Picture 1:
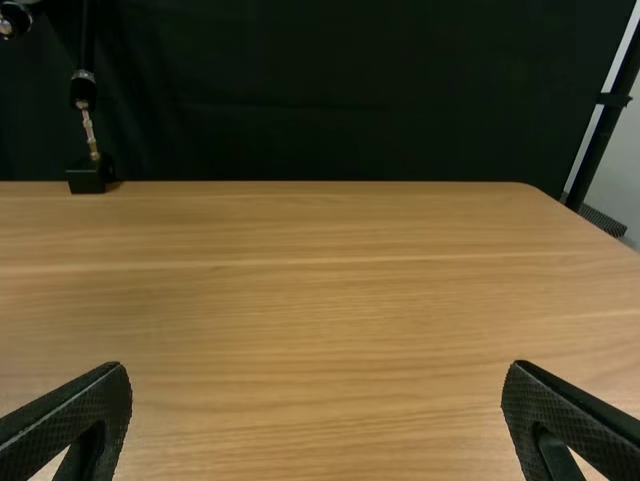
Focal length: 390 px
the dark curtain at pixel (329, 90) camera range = 66cm
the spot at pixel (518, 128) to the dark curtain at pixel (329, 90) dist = 37cm
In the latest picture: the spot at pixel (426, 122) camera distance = 71cm
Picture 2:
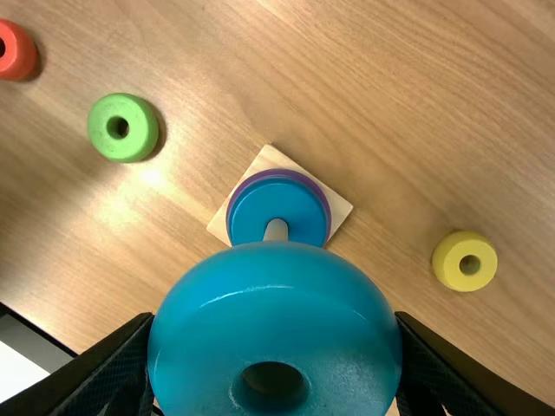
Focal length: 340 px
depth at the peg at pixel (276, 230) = 20cm
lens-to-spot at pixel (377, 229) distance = 28cm
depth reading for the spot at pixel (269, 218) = 22cm
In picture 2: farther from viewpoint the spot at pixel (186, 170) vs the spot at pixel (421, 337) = the spot at pixel (186, 170)
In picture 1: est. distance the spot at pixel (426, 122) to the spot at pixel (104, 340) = 63cm
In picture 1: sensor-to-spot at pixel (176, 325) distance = 33cm
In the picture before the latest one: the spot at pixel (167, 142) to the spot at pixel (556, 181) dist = 78cm
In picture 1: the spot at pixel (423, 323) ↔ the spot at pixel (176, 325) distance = 22cm
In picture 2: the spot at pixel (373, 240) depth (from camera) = 28cm
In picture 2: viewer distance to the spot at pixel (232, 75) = 26cm
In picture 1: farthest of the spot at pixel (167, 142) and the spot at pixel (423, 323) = the spot at pixel (167, 142)
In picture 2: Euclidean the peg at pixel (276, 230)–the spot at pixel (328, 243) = 10cm
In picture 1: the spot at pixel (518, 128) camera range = 74cm
